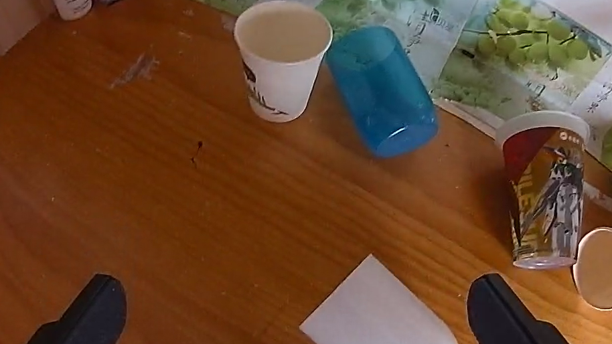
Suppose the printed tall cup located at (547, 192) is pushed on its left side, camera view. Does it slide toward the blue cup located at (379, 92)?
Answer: no
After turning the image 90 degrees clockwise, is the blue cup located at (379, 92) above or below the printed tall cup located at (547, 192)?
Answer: above
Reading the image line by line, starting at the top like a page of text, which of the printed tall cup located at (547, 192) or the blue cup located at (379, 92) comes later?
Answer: the printed tall cup
